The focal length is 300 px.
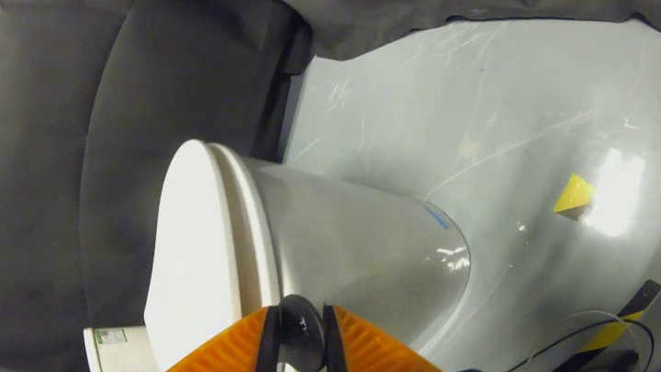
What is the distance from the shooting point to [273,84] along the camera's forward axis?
89.1 cm

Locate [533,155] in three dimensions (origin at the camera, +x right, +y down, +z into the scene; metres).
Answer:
(0.270, -0.045, 0.323)

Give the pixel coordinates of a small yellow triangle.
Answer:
(574, 195)

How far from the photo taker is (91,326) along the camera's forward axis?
2.316 ft

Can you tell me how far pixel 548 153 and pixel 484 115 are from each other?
0.403 ft

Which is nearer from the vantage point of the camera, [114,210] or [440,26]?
[440,26]

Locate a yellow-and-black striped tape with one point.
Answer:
[603,336]

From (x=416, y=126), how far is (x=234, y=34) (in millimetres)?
610

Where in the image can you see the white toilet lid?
(195,252)

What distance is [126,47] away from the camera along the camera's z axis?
0.522 metres

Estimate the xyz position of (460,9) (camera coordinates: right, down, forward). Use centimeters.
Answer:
(24.2, -35.6, 39.8)

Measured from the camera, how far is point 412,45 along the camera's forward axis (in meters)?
0.516

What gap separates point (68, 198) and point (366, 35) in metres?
0.908

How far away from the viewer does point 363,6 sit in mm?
566

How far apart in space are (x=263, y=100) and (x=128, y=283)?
33.71 inches

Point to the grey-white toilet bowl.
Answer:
(364, 243)

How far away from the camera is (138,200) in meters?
0.730

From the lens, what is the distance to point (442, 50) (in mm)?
453

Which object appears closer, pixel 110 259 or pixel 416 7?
pixel 416 7

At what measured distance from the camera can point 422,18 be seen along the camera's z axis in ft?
1.577

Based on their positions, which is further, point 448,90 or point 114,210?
point 114,210

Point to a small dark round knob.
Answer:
(301,329)
